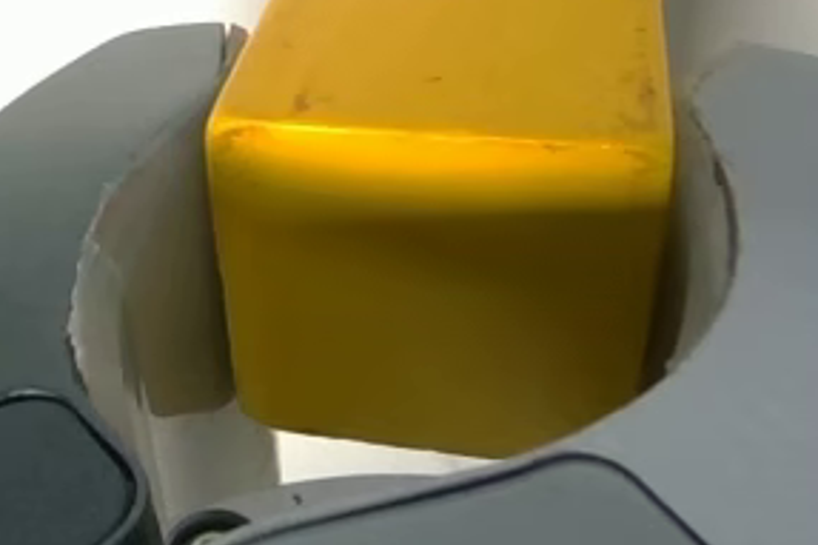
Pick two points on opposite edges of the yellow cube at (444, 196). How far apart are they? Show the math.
Physical size: about 3.9 cm
Endpoints: (211, 193), (667, 200)
Apparent size = sqrt((667 - 211)^2 + (200 - 193)^2) = 456 px
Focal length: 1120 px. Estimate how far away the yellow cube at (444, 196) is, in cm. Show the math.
Distance from the camera = focal length * physical size / apparent size = 1120 * 3.9 / 456 = 9.6 cm
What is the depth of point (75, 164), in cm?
9.4
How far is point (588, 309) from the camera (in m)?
0.096
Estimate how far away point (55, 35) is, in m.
0.219
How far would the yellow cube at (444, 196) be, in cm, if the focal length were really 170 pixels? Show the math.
Distance from the camera = focal length * physical size / apparent size = 170 * 3.9 / 456 = 1.5 cm
